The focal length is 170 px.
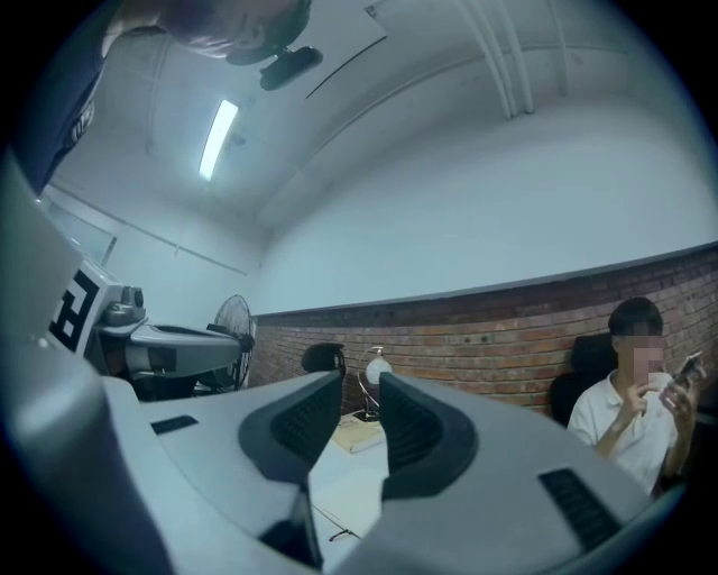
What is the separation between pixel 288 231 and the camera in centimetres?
250.6

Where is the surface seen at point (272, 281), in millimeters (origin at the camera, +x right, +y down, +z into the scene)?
(-1312, -114, 2318)

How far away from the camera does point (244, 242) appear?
276.5cm

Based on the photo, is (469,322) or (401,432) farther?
(469,322)

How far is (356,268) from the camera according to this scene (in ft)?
4.040

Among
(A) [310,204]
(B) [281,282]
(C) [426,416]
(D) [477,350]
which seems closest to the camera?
(C) [426,416]

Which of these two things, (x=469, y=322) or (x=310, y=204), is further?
(x=310, y=204)

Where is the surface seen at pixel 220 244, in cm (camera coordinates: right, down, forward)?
(-247.7, -78.9, 242.2)

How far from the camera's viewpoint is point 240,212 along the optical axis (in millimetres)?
2716

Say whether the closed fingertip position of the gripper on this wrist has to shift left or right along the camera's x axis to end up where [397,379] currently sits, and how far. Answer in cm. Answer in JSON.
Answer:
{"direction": "right", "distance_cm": 2.9}

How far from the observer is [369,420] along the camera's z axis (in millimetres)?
737

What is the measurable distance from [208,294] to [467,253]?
3.362 meters

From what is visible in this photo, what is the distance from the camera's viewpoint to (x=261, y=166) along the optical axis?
6.199 ft

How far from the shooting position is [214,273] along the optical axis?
7.611 feet

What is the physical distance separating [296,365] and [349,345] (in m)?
0.737

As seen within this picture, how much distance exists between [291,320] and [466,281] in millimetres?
1789

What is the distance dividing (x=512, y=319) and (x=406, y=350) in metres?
0.588

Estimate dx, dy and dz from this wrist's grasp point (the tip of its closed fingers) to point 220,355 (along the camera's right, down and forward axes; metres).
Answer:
(-0.119, 0.006, 0.013)

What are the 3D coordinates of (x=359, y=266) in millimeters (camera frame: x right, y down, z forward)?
(-12, -163, 1219)

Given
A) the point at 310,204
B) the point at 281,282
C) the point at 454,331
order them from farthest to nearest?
1. the point at 310,204
2. the point at 281,282
3. the point at 454,331

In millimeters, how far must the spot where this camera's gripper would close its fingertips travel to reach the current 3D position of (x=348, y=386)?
1187

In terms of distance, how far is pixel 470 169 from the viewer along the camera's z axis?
87.2 centimetres

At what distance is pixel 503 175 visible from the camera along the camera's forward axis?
0.719 m

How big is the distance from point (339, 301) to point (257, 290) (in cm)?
219.7

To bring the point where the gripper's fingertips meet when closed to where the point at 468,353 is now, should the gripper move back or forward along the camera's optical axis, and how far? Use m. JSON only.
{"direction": "forward", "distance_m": 0.628}

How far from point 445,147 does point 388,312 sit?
4.617 feet
